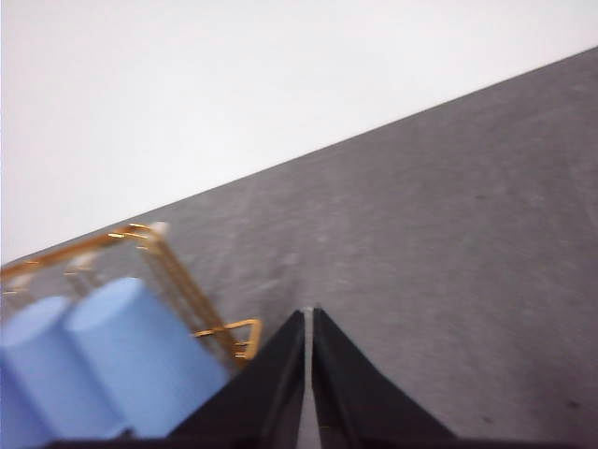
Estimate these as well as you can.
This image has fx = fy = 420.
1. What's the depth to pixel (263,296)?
479 millimeters.
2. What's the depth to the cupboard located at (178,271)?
340 millimeters.
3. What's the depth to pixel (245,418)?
71 millimeters.
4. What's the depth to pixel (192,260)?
615 millimeters.
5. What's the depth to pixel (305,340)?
116 millimeters.
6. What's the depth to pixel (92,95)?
737 millimeters.
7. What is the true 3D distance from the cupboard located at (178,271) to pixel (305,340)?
246 millimeters.
